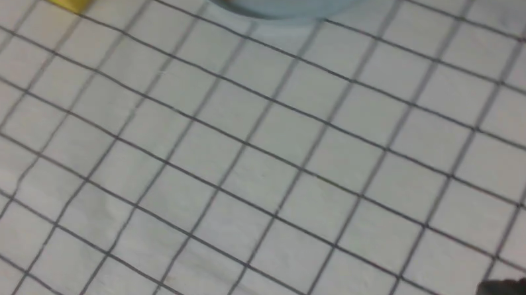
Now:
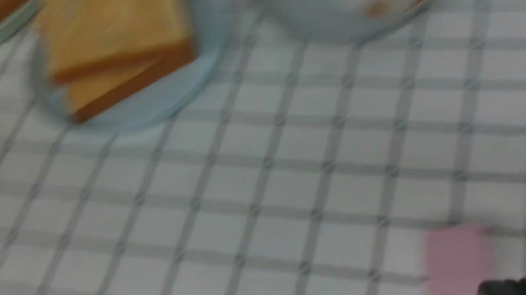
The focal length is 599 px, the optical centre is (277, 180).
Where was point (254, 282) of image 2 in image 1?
[370, 221]
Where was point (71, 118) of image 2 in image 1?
out of view
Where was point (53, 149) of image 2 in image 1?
[196, 18]
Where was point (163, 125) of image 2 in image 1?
[312, 26]
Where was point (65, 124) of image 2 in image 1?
out of view
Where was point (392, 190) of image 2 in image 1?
out of view
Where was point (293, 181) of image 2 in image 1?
[435, 130]
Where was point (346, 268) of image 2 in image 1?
[466, 238]
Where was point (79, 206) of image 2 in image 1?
[212, 88]
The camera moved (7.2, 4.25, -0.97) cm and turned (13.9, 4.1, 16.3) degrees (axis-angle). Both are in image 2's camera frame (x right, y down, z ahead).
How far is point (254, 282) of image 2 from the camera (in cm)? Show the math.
Match in image 1: (370, 221)
Lens distortion: small
Corrected for the turn = (370, 221) rotated by (-13.9, -4.1, -16.3) degrees = (359, 346)
Disparity in x = 359 − 254 = 105 px
Pixels from centre = 359 − 277 = 82 px
Depth = (focal length × move right − pixels from centre × move ahead) ÷ disparity = (599 × 7.2 − 82 × (-0.97)) ÷ 105 = (4312.8 − (-79.54)) ÷ 105 = 4392.34 ÷ 105 = 41.8 cm
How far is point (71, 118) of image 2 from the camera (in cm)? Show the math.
Match in image 1: out of view, so can't triangulate
Depth by eye ≈ 52.2 cm
